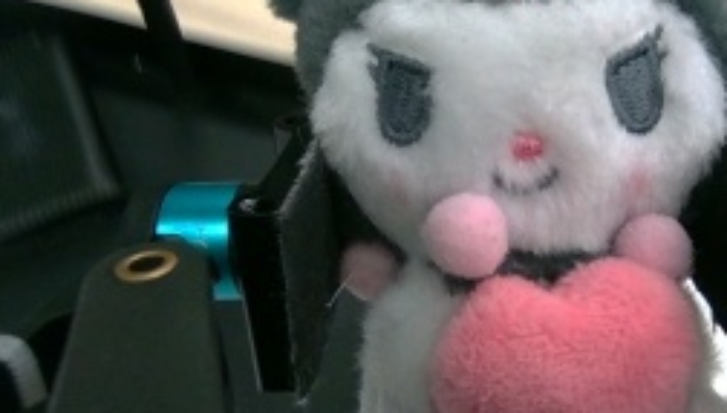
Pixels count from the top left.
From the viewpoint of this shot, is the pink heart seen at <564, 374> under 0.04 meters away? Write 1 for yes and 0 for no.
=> 0
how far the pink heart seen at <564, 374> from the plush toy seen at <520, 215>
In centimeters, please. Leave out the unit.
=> 2.2
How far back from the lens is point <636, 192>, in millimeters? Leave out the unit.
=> 82
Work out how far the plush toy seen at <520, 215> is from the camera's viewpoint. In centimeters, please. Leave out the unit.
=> 8.3
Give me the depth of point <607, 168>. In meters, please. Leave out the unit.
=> 0.080
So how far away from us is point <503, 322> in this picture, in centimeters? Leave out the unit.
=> 7.4
